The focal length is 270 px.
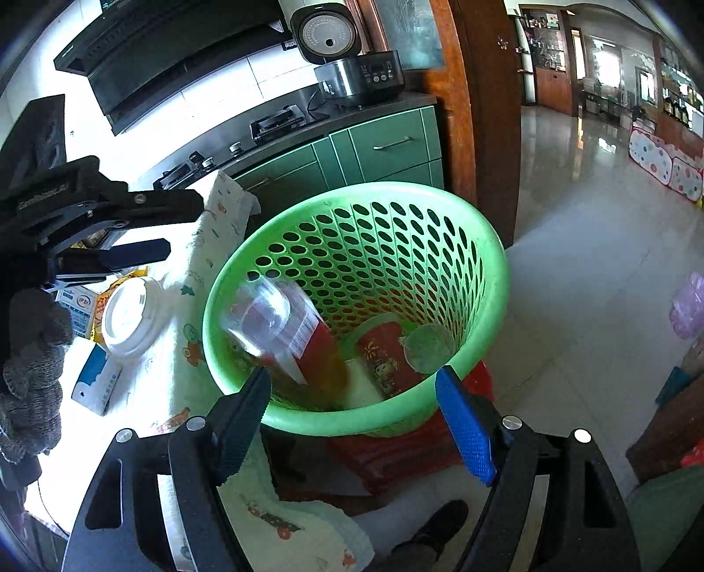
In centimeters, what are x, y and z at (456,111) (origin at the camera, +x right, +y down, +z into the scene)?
(35.7, -63.5, 70.2)

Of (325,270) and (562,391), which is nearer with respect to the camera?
(325,270)

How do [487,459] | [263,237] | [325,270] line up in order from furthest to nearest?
1. [325,270]
2. [263,237]
3. [487,459]

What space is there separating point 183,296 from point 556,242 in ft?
5.13

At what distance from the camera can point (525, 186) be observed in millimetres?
1481

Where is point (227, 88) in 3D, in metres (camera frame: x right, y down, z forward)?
(-0.547, -0.937, 0.836)

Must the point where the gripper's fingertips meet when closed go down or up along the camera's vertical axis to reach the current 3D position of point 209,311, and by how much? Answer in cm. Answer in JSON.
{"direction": "up", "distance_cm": 2.6}

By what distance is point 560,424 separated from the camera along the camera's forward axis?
0.63 m

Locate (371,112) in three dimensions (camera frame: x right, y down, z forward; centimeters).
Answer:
(6.4, -58.1, 69.5)

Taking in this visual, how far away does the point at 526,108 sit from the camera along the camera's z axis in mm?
2907

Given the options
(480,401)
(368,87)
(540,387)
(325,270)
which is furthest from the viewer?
(540,387)

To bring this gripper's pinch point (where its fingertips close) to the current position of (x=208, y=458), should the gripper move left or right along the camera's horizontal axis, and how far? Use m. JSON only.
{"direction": "left", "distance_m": 0.041}

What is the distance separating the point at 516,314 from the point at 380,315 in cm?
81.9

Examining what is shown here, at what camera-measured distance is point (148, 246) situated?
0.16m

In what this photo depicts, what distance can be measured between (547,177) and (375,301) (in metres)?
2.05

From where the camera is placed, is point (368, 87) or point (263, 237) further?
point (368, 87)

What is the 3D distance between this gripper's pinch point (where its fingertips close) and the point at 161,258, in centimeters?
16.8

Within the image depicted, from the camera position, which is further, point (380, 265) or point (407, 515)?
point (407, 515)

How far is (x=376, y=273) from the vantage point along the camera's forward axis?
38.2 centimetres

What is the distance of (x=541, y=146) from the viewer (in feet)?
6.13

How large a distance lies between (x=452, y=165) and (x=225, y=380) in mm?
1039

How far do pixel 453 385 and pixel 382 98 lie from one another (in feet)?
3.10

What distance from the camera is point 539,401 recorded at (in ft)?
2.32

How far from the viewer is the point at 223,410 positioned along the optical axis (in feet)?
0.26

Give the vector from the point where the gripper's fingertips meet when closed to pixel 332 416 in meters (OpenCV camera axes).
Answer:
(-0.011, 0.028, 0.011)

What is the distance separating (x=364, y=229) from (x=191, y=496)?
12.83 inches

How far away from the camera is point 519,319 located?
0.93 metres
